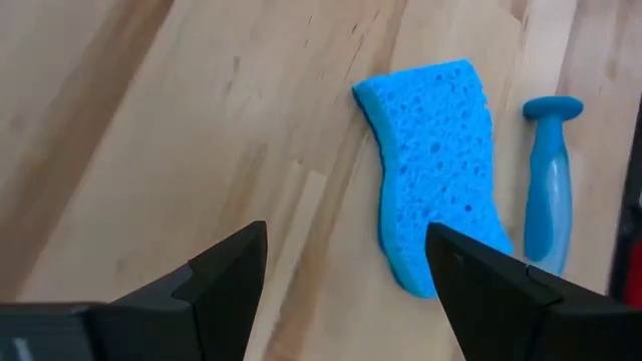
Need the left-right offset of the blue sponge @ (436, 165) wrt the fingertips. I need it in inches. Right: 1.7 inches
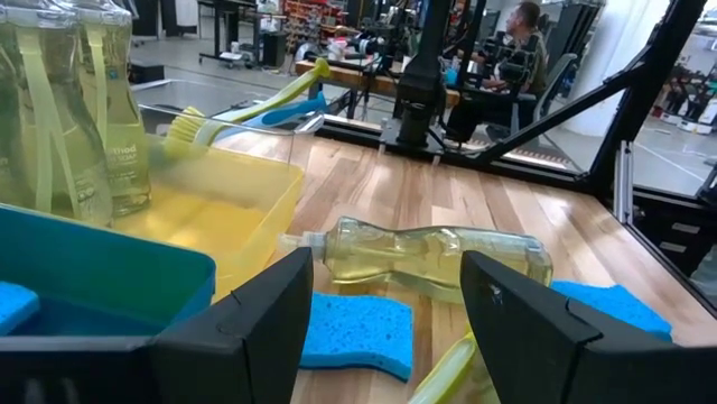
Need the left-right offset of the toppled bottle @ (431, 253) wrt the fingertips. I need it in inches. Right: 2.3 inches
